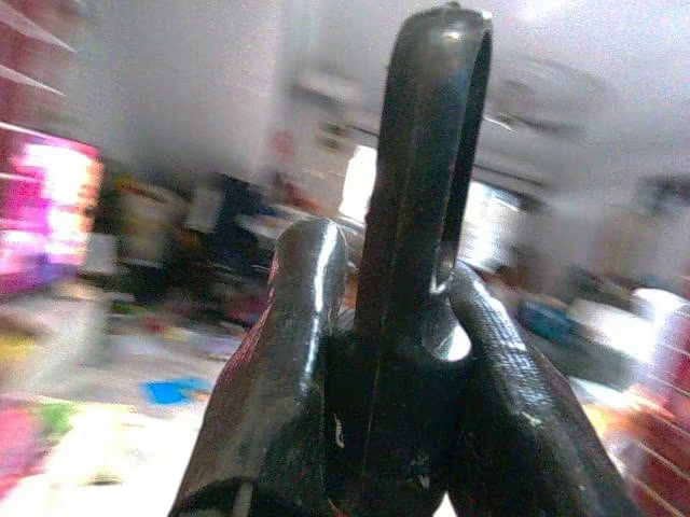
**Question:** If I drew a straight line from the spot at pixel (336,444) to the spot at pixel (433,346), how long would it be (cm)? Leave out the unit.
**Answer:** 2.2

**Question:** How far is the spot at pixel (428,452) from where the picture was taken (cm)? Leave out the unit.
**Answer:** 6.4

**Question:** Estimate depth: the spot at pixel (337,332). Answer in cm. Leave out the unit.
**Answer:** 6.6

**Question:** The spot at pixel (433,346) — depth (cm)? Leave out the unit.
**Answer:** 6.0

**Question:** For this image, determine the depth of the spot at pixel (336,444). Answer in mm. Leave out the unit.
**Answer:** 67

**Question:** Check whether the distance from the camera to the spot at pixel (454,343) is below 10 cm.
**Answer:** yep

